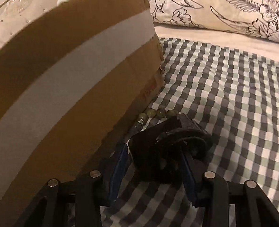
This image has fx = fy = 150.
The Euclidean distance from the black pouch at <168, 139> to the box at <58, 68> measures 9.0 cm.
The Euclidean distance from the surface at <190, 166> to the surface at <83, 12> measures 11.9 cm.
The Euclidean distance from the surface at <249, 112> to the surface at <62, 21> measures 20.2 cm.
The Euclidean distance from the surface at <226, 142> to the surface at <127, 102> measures 11.1 cm.
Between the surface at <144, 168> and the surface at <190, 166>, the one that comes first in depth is the surface at <190, 166>.
